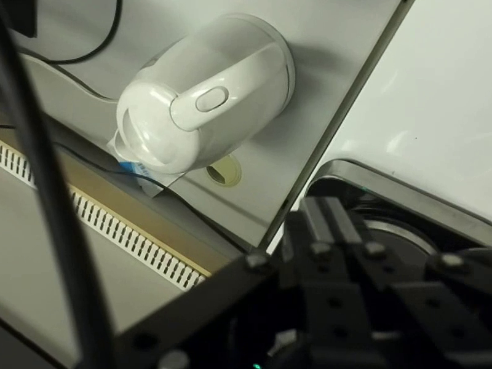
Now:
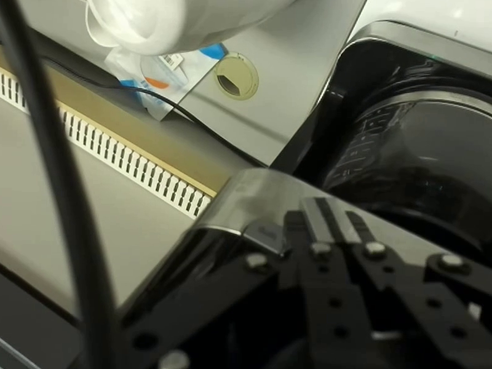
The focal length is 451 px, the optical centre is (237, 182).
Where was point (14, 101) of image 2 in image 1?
[22, 176]
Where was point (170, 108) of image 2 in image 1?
[163, 189]
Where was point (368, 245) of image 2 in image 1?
on the gripper
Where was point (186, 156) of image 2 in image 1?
[179, 235]
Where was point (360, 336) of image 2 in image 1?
on the gripper
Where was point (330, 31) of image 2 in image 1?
[302, 142]
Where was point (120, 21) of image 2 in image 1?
[145, 149]
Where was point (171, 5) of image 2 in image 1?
[187, 145]
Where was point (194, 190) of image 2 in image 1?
[185, 266]
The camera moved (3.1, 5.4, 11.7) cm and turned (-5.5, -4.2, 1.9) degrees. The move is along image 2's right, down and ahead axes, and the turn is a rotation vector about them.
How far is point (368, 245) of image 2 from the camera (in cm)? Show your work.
In image 1: it moves with the camera, so can't triangulate
Estimated depth ~ 13.2 cm
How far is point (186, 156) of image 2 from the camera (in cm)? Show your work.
In image 1: (179, 235)
Lens distortion: small
With the camera's turn undone = (179, 235) rotated by (5.5, 4.2, -1.9) degrees = (214, 193)
Shift in y = 193 - 156 = 37 px
Pixels from centre = 193 - 182 = 11 px
Depth = (focal length * move down - pixels from centre * move ahead) / shift = (451 * 5.4 - 11 * 11.7) / 37 = (2435.4 - 128.7) / 37 = 2306.7 / 37 = 62.3 cm
